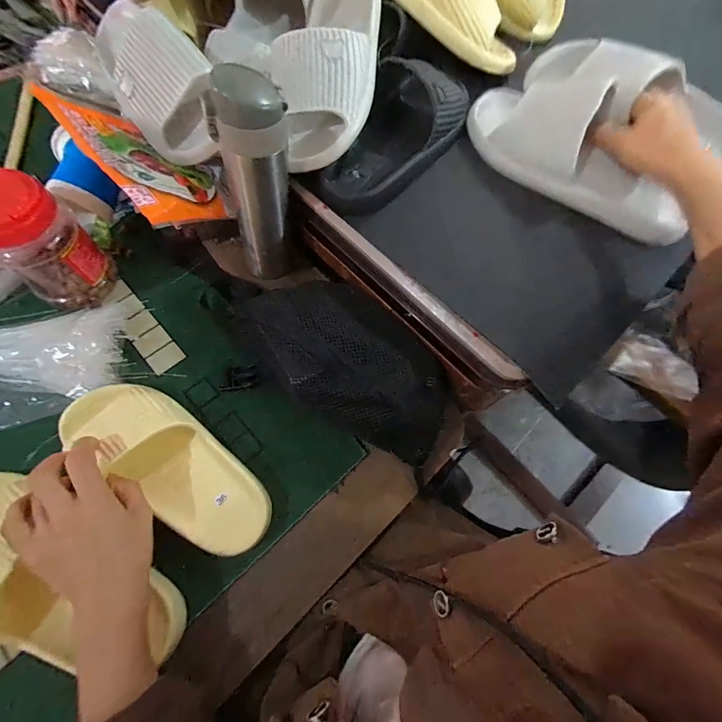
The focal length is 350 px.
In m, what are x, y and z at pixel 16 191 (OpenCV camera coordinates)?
(-0.337, -0.166, 0.343)

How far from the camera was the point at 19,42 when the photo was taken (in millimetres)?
1566

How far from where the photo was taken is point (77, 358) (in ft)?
1.278

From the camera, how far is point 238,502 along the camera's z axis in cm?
35.7

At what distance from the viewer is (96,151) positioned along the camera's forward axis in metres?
0.344

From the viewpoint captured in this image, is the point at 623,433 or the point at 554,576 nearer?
the point at 554,576

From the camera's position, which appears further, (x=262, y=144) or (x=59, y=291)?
(x=59, y=291)

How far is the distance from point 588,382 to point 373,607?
0.604 meters

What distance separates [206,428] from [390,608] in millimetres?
258

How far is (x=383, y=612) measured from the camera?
32.2 cm

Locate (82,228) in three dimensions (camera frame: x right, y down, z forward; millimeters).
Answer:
(-341, -162, 427)

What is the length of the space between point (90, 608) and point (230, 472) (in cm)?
13.9

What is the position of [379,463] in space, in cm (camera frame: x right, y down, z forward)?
(2.0, 11.5, 39.2)

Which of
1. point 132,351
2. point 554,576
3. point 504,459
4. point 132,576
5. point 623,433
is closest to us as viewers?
point 554,576

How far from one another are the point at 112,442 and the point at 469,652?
0.342 metres

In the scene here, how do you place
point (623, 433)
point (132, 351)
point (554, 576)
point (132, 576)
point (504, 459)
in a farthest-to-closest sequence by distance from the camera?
1. point (504, 459)
2. point (623, 433)
3. point (132, 351)
4. point (132, 576)
5. point (554, 576)

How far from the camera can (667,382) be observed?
48.6 cm

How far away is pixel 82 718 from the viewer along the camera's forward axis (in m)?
0.249

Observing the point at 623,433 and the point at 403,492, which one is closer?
the point at 403,492

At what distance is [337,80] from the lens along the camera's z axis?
14.35 inches

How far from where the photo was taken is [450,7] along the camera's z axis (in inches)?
17.30

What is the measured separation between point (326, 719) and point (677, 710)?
0.206 meters

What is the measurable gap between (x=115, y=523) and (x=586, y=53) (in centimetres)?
73.3
